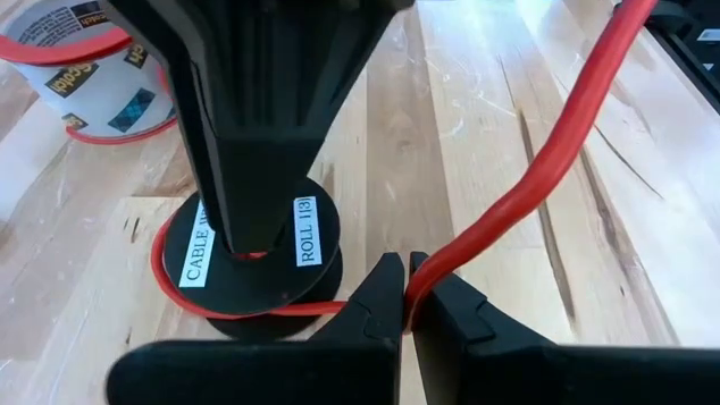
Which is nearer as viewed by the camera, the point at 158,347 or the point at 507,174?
the point at 158,347

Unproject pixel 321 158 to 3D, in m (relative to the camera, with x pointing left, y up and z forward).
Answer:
(0.022, 0.026, 0.214)

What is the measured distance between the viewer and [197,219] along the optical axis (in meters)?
0.147

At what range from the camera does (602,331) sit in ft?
0.503

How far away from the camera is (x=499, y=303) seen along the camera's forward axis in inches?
6.35

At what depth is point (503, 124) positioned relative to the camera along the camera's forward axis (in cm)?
23.1

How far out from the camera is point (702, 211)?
190 mm

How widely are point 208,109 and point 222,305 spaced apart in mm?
71

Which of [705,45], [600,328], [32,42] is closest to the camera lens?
[600,328]

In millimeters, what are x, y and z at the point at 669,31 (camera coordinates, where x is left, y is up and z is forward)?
(-255, 141, 300)

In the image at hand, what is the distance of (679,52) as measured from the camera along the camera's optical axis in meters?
0.284

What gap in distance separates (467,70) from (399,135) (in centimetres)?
8.7

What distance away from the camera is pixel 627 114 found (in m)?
0.238

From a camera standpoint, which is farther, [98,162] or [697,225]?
[98,162]

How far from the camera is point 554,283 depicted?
167 millimetres

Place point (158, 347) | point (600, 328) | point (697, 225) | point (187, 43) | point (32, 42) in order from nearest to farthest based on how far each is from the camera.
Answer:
point (158, 347)
point (187, 43)
point (600, 328)
point (697, 225)
point (32, 42)

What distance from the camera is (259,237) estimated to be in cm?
10.7

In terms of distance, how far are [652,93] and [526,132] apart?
10.5 cm

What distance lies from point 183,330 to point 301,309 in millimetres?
59

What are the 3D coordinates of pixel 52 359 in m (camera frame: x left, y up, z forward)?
(0.124, -0.063, 0.147)

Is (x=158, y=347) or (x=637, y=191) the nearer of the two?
(x=158, y=347)

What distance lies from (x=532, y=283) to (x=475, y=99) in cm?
13.2
